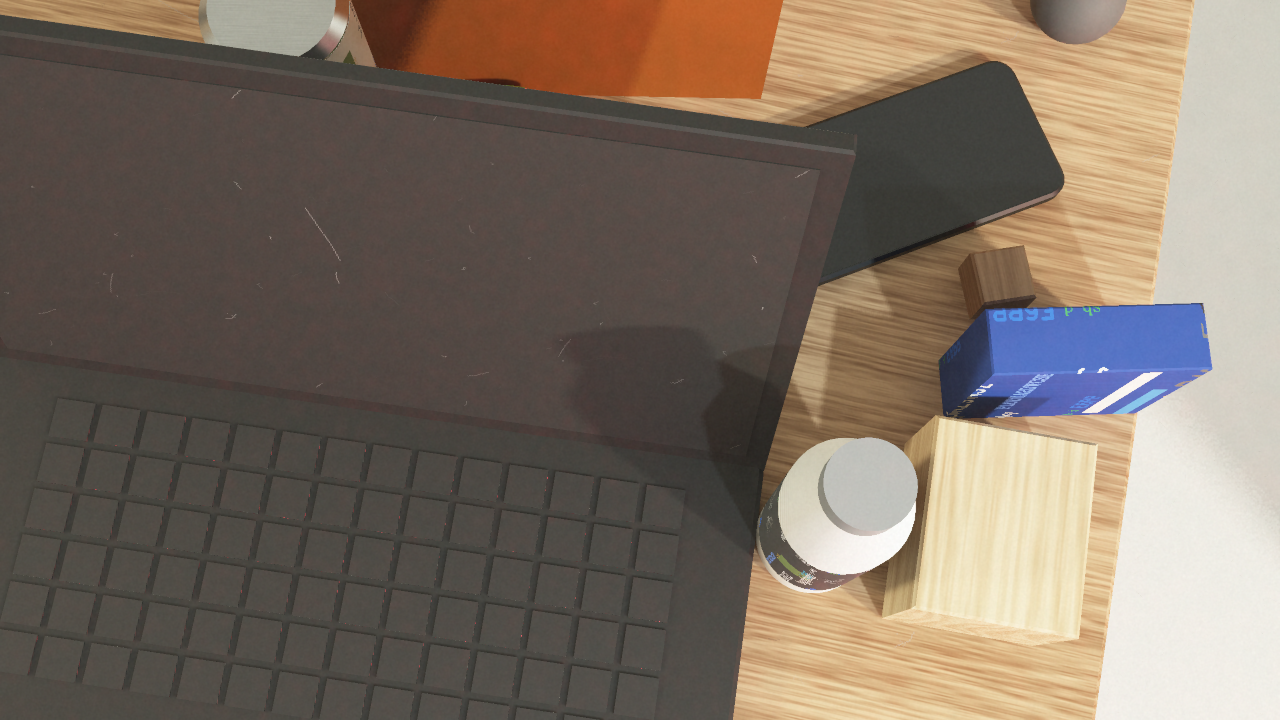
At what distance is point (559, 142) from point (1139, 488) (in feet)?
3.571

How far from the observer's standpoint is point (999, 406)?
0.556 m

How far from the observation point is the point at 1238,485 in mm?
1344

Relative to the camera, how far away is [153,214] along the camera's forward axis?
1.524 feet

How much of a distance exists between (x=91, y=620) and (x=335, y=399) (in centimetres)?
12.9

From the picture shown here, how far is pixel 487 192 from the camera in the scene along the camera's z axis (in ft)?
1.409

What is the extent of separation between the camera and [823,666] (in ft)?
1.813

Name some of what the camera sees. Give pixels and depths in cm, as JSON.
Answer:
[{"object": "bottle", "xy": [837, 514], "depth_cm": 42.8}, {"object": "box", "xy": [1073, 360], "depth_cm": 50.3}]

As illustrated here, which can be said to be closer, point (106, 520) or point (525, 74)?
point (106, 520)

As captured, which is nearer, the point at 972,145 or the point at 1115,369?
the point at 1115,369

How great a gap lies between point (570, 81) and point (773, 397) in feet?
0.598

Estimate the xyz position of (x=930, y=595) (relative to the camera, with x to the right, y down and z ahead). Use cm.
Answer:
(10.7, 8.7, 49.9)

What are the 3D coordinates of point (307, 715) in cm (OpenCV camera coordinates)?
(-13.1, 14.0, 53.3)

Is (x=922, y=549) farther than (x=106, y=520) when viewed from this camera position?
No

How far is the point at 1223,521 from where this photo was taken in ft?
4.380

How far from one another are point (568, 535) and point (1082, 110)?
0.988 feet

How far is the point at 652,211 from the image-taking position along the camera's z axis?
0.426 m

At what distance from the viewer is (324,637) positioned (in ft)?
1.772
